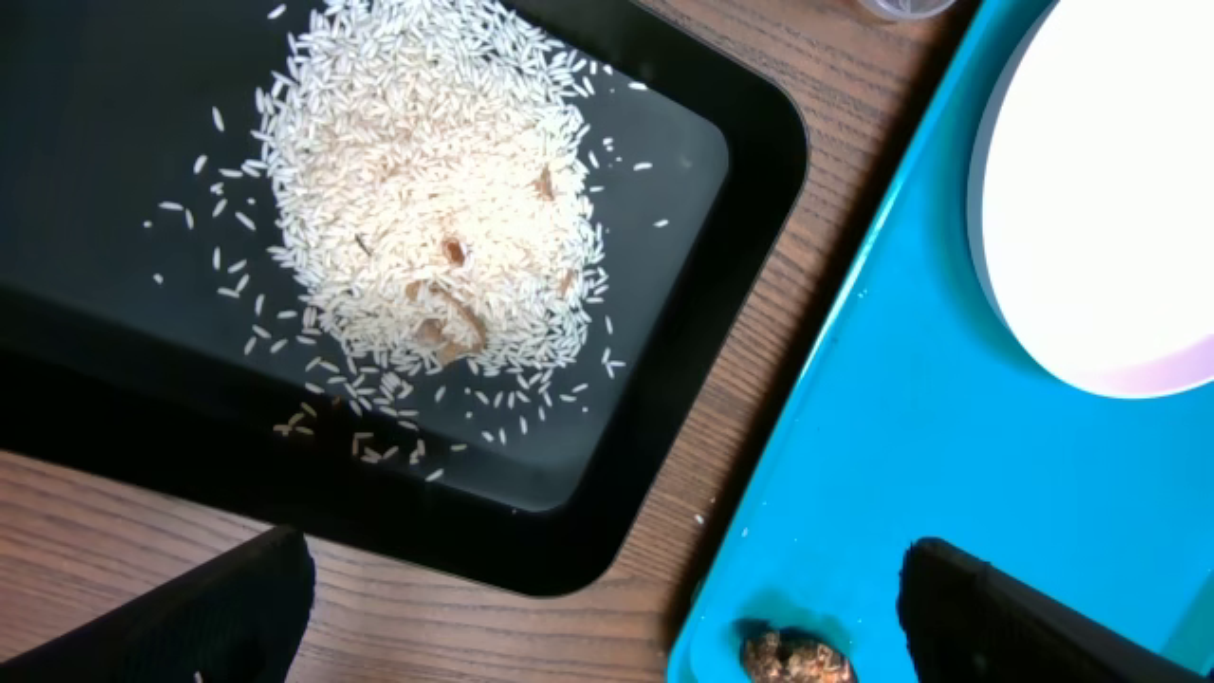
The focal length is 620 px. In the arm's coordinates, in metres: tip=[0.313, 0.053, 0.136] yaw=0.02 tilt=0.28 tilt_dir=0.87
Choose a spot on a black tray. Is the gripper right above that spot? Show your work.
Black tray: pixel (141, 405)
Spot straight below the gripper: (537, 342)
Offset right in the image ≈ -0.135 m
Offset up in the image ≈ -0.016 m
Image right, in the arm's axes = (cos(yaw), sin(yaw)) = (cos(0.02), sin(0.02)) = (1.000, 0.020)
Image up, in the arm's axes = (-sin(yaw), cos(yaw)) = (-0.020, 1.000)
Move = offset right × image right + offset up × image up = -0.135 × (1.000, 0.020) + (-0.016) × (-0.020, 1.000) = (-0.135, -0.019) m
Goal = tip + move = (0.313, 0.053) + (-0.135, -0.019) = (0.178, 0.034) m
Length of the move = √((-0.135)² + (-0.019)²) = 0.136 m
Lined up (within 0.02 m)? 0.136 ≥ 0.02, so no
